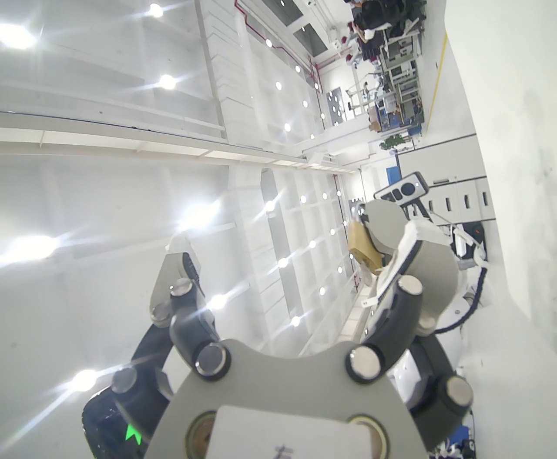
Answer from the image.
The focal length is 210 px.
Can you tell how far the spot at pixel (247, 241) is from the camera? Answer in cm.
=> 411.5 cm
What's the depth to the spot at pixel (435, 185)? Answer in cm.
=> 161.3 cm
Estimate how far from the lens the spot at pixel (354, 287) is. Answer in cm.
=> 650.4 cm
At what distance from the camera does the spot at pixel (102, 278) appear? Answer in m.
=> 2.458 m
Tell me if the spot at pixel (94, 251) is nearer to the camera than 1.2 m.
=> no
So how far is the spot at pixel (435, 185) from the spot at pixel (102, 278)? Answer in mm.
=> 3695 mm
